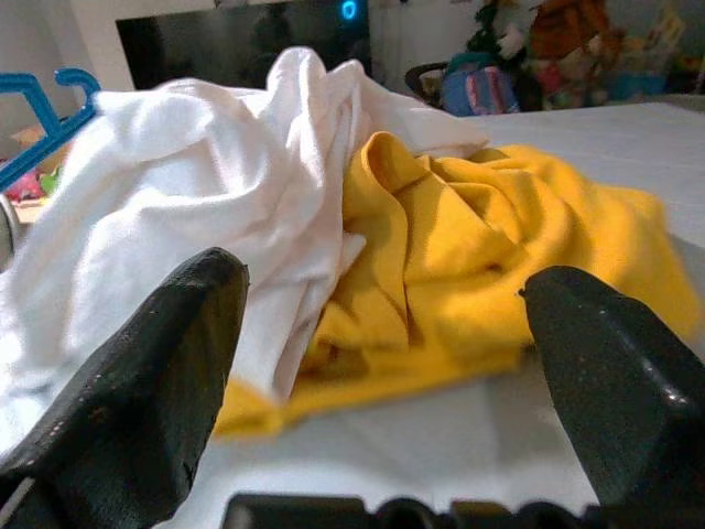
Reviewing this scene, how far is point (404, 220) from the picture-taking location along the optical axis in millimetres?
206

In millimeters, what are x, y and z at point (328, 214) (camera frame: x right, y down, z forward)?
(-10, -20, 196)

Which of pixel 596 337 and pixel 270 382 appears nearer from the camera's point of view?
pixel 596 337

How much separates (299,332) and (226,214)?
0.057 m

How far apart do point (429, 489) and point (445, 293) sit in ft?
0.246

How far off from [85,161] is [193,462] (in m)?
0.152

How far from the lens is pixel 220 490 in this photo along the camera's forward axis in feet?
0.566

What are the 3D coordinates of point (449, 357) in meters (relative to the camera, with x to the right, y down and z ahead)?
(0.041, 0.041, 0.190)

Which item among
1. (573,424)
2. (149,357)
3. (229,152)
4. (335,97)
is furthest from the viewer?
(335,97)

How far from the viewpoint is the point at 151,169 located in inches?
6.87

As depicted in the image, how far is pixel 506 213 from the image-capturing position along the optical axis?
0.200 metres

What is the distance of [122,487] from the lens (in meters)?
0.060

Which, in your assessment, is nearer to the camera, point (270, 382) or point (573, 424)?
point (573, 424)

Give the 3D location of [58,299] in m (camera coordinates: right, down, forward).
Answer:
(-0.124, 0.016, 0.190)

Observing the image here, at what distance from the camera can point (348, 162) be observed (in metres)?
0.217

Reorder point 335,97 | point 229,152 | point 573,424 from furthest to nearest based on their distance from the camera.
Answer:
point 335,97, point 229,152, point 573,424

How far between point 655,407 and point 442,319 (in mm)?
121

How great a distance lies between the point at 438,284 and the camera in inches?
7.66

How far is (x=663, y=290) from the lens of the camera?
185 mm

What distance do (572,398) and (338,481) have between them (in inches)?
4.41

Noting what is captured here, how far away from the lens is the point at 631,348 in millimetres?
68

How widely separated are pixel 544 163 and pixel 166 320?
0.215 meters

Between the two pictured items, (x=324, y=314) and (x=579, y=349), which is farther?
(x=324, y=314)
